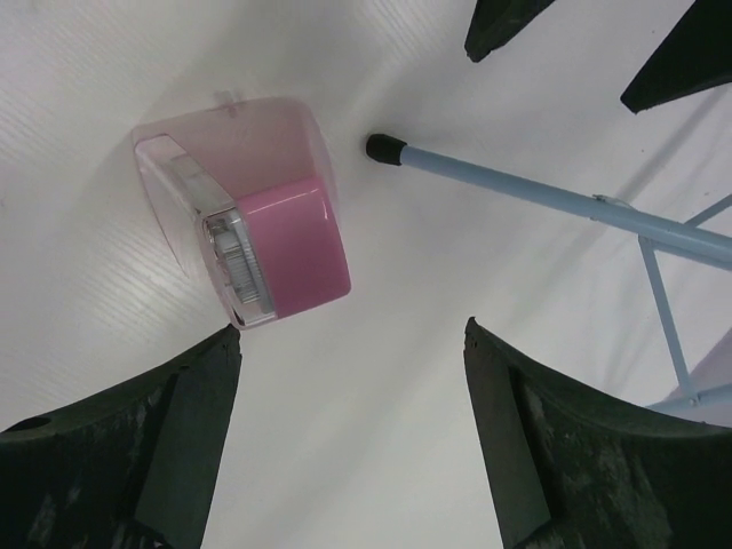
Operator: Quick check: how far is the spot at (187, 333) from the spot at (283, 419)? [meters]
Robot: 0.111 meters
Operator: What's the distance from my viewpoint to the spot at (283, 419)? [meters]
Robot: 0.375 meters
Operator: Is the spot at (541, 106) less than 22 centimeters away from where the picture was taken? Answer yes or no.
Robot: no
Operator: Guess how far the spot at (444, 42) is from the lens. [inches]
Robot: 12.7 inches
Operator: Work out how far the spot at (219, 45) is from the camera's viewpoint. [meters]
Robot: 0.274 meters
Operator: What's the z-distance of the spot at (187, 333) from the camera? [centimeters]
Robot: 32.4 centimeters
